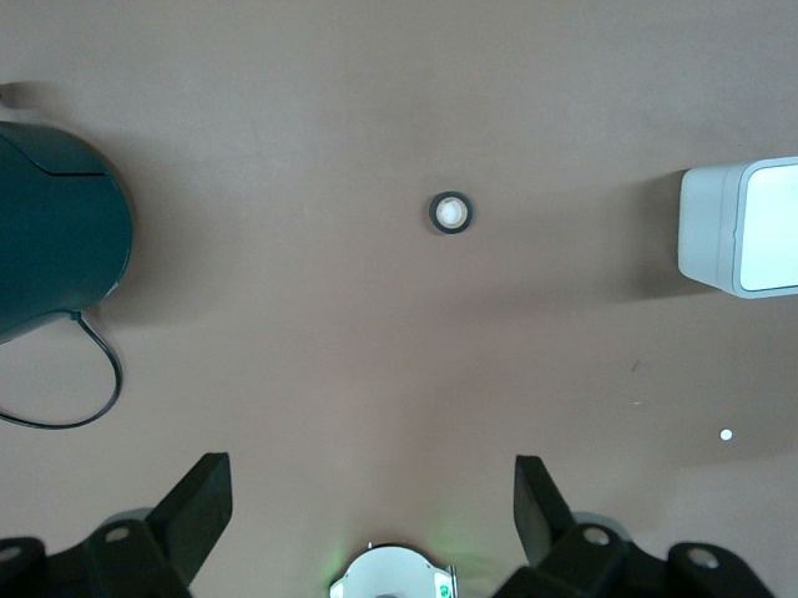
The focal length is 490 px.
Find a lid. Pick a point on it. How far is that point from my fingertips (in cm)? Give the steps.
Where the fingertips would meet: pixel (372, 486), depth ≈ 16.4 cm
Lid: pixel (768, 206), depth ≈ 50.6 cm
Ahead = object depth - fingertip depth = 50.6 - 16.4 = 34.2 cm
Right of the fingertips ≈ 39.7 cm
Down from the fingertips ≈ -16.6 cm
Straight-line distance = sqrt(ahead^2 + right^2 + down^2) = sqrt(34.2^2 + 39.7^2 + (-16.6)^2) = 55.0 cm
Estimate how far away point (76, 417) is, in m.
0.673
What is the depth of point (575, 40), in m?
0.570
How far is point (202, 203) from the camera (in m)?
0.606
